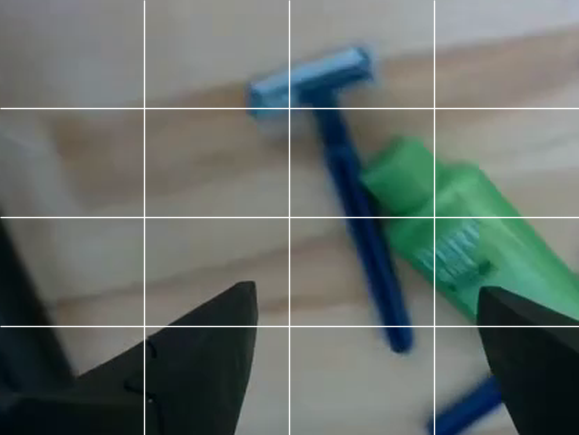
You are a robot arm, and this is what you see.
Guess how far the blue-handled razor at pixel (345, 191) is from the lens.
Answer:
~16.1 cm
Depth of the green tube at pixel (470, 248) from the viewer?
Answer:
~14.9 cm
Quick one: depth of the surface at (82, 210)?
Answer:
~17.8 cm
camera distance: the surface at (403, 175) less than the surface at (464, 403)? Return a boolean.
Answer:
true
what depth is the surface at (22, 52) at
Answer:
~15.5 cm
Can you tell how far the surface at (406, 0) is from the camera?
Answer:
~14.0 cm
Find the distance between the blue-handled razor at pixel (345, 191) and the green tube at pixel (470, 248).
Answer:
~4.8 cm
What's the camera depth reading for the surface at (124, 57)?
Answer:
~15.4 cm
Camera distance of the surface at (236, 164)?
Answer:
~16.6 cm
